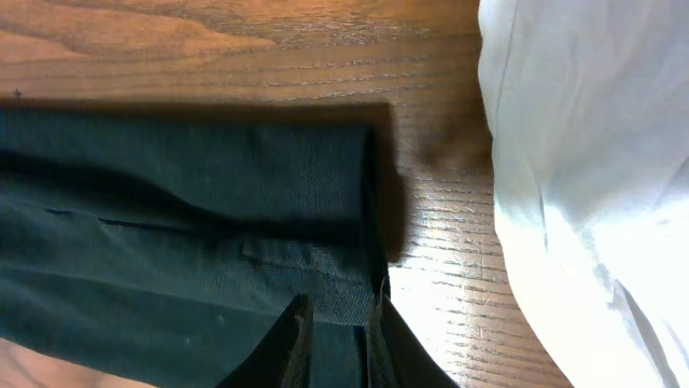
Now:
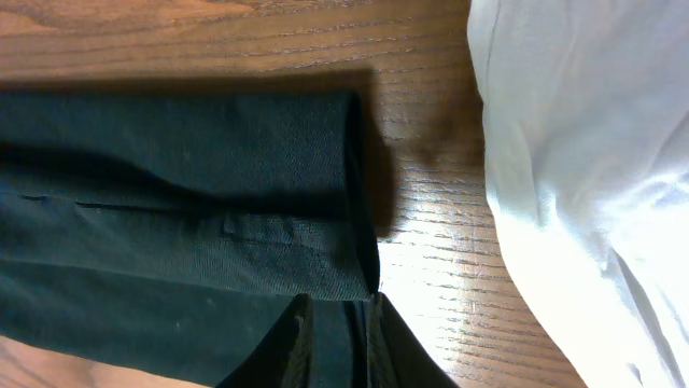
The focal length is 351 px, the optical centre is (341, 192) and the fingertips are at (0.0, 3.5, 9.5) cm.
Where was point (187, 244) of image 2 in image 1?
[206, 264]
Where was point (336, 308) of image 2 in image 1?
[346, 330]
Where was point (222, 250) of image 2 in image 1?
[240, 272]
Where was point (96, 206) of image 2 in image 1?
[118, 223]
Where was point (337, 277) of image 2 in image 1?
[351, 303]
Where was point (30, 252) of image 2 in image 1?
[48, 263]
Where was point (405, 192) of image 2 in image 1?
[416, 219]
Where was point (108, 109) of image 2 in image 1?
[133, 131]
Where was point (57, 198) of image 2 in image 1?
[81, 214]
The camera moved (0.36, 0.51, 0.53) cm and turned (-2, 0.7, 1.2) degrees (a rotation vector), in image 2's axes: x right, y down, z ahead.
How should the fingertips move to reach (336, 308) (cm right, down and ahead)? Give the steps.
Same point in image 1: (346, 330)
Lens distortion: small
Corrected for the turn = (346, 330) rotated by (2, -0.7, -1.2) degrees = (344, 316)
Disparity in x = 344 - 336 = 8 px, too small to triangulate
Depth by eye ~ 14.7 cm
Right of the camera = (x - centre x) * depth / focal length = (336 - 341) * 14.7 / 351 = -0.2 cm
Down from the camera = (y - centre y) * depth / focal length = (308 - 192) * 14.7 / 351 = 4.9 cm
From the fingertips = (right, down, depth) - fingertips = (-0.2, 4.9, 14.7) - (0.0, 3.5, 9.5) = (-0.2, 1.4, 5.2) cm
Is that point where the fingertips would close? no
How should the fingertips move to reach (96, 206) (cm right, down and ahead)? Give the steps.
Same point in image 1: (118, 223)
Lens distortion: small
Corrected for the turn = (118, 223) rotated by (2, -0.7, -1.2) degrees = (113, 216)
Disparity in x = 113 - 96 = 17 px
Pixels from centre = 113 - 341 = -228 px
Depth = (focal length * move right - pixels from centre * move ahead) / disparity = (351 * 0.36 - (-228) * 0.53) / 17 = (126.36 - (-120.84)) / 17 = 247.2 / 17 = 14.5 cm
Right of the camera ~ -10.3 cm
Down from the camera ~ 0.6 cm
From the fingertips = (right, down, depth) - fingertips = (-10.3, 0.6, 14.5) - (0.0, 3.5, 9.5) = (-10.3, -2.9, 5.0) cm
Is that point where the fingertips would close? no
